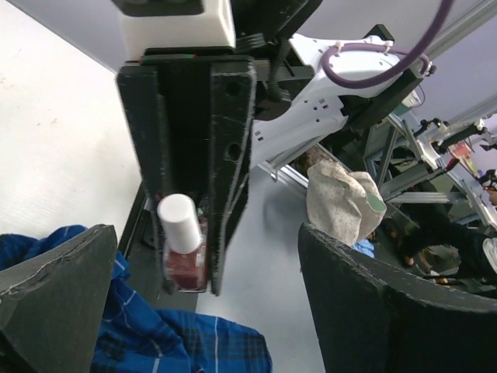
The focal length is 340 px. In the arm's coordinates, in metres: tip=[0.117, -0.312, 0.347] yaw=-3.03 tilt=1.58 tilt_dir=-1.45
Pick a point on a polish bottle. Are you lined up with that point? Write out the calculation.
Polish bottle: at (185, 248)
Spot straight below the gripper: (184, 247)
Offset right in the image ≈ 0.003 m
Offset up in the image ≈ 0.002 m
Image right, in the arm's axes = (cos(yaw), sin(yaw)) = (cos(-3.03), sin(-3.03)) = (-0.994, -0.111)
Image up, in the arm's axes = (-sin(yaw), cos(yaw)) = (0.111, -0.994)
Move = offset right × image right + offset up × image up = 0.003 × (-0.994, -0.111) + 0.002 × (0.111, -0.994) = (-0.003, -0.002) m
Goal = tip + move = (0.117, -0.312) + (-0.003, -0.002) = (0.114, -0.314) m
Distance to move = √((-0.003)² + (-0.002)²) = 0.004 m
Lined up (within 0.02 m)? 0.004 < 0.02, so yes
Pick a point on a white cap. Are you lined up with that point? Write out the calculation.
White cap: at (176, 209)
Spot straight below the gripper: (184, 247)
Offset right in the image ≈ -0.013 m
Offset up in the image ≈ 0.008 m
Image right, in the arm's axes = (cos(yaw), sin(yaw)) = (cos(-3.03), sin(-3.03)) = (-0.994, -0.111)
Image up, in the arm's axes = (-sin(yaw), cos(yaw)) = (0.111, -0.994)
Move = offset right × image right + offset up × image up = -0.013 × (-0.994, -0.111) + 0.008 × (0.111, -0.994) = (0.014, -0.007) m
Goal = tip + move = (0.117, -0.312) + (0.014, -0.007) = (0.131, -0.319) m
Distance to move = √(0.014² + (-0.007)²) = 0.016 m
Lined up (within 0.02 m)? 0.016 < 0.02, so yes
